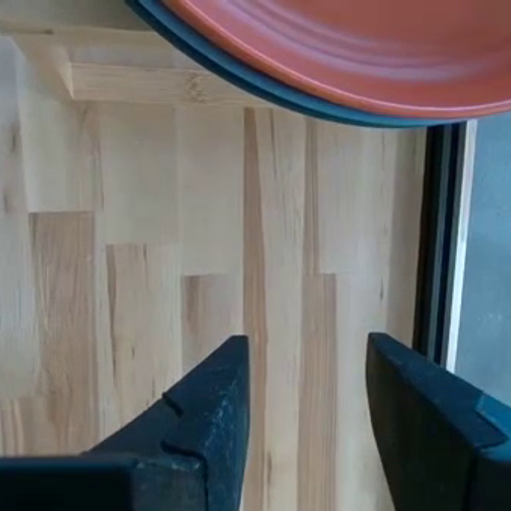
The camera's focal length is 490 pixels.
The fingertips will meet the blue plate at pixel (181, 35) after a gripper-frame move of twenty-nine millimetres left, sixty-seven millimetres up and twenty-one millimetres forward.
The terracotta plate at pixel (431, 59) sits eighty-two millimetres from the gripper's fingertips.
